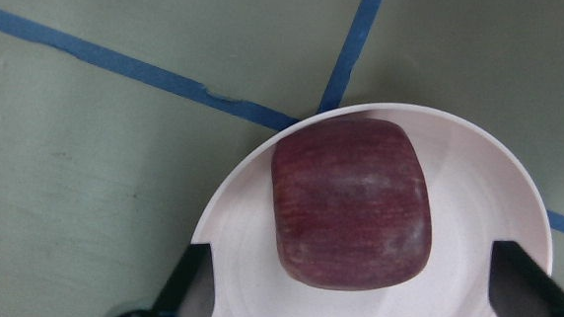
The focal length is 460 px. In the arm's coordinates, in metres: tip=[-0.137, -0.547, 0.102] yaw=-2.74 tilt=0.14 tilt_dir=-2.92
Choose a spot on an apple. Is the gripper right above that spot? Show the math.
Apple: at (349, 203)
Going straight down, the gripper lands at: (342, 238)
Offset right in the picture ~ 0.003 m
Offset up in the picture ~ 0.013 m
Picture right, in the arm's axes = (cos(yaw), sin(yaw)) = (cos(-2.74), sin(-2.74)) = (-0.920, -0.391)
Picture up, in the arm's axes = (-sin(yaw), cos(yaw)) = (0.391, -0.920)
Move = offset right * picture right + offset up * picture up = 0.003 * (-0.920, -0.391) + 0.013 * (0.391, -0.920) = (0.002, -0.013) m
New position = tip + move = (-0.137, -0.547) + (0.002, -0.013) = (-0.135, -0.560) m
Distance to move = sqrt(0.002**2 + (-0.013)**2) = 0.013 m
Lined up (within 0.02 m)? 0.013 < 0.02, so yes
